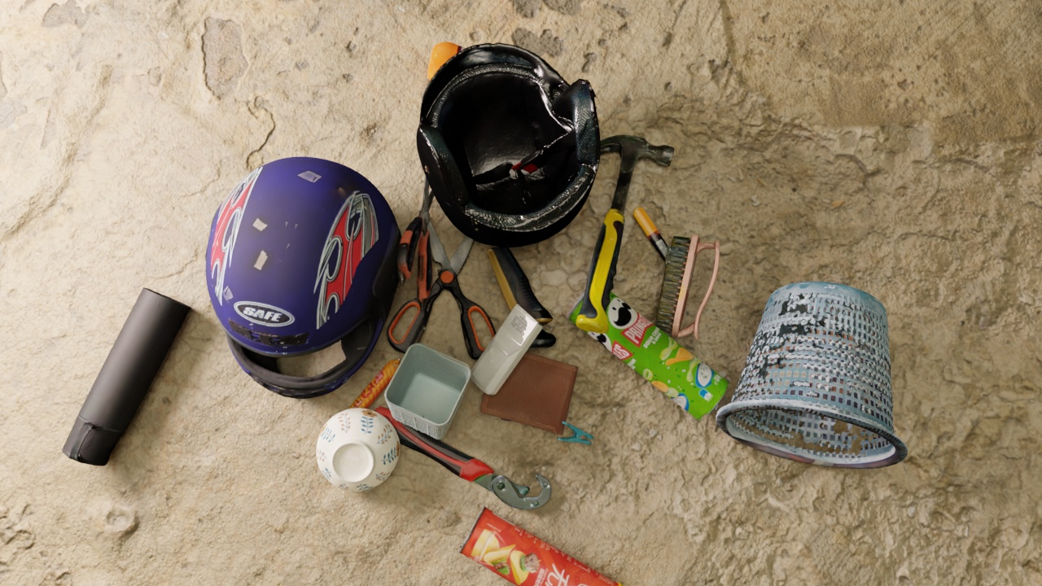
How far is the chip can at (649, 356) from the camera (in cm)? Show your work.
Edge pixels: (606, 307), (722, 396)
Physical size across the view ≈ 20.3 cm
Size in the image = √((722 - 606)² + (396 - 307)²) = 146 px
Focal length ≈ 750 px
Depth = focal length · physical size / size in the image = 750 · 20.3 / 146 = 104.3 cm
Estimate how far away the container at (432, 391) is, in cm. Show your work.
Edge pixels: (442, 352), (408, 426)
Physical size across the view ≈ 10.9 cm
Size in the image = √((442 - 408)² + (426 - 352)²) = 81 px
Depth = focal length · physical size / size in the image = 750 · 10.9 / 81 = 100.9 cm
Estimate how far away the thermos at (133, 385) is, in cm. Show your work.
Edge pixels: (168, 297), (81, 463)
Physical size across the view ≈ 25.6 cm
Size in the image = √((168 - 81)² + (463 - 297)²) = 187 px
Depth = focal length · physical size / size in the image = 750 · 25.6 / 187 = 102.7 cm
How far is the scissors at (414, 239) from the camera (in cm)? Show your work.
Edge pixels: (425, 180), (418, 297)
Physical size across the view ≈ 16.2 cm
Size in the image = √((425 - 418)² + (297 - 180)²) = 117 px
Depth = focal length · physical size / size in the image = 750 · 16.2 / 117 = 103.8 cm
